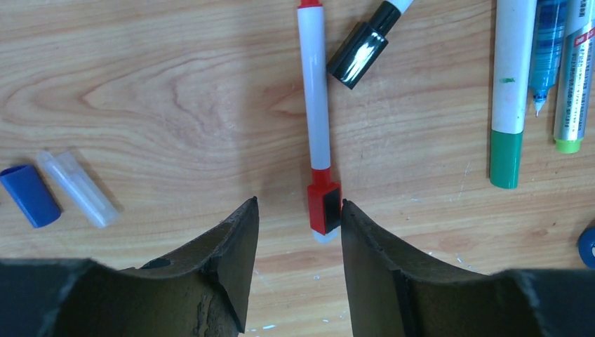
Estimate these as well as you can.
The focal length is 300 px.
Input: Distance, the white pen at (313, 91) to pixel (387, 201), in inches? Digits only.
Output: 2.9
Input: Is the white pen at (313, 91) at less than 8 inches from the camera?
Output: yes
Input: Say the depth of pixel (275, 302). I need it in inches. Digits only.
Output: 7.6
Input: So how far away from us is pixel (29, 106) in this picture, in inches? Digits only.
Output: 5.2
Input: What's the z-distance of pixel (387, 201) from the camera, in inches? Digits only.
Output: 6.3
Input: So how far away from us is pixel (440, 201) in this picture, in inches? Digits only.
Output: 6.4
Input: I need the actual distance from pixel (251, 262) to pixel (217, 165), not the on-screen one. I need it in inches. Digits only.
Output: 2.0
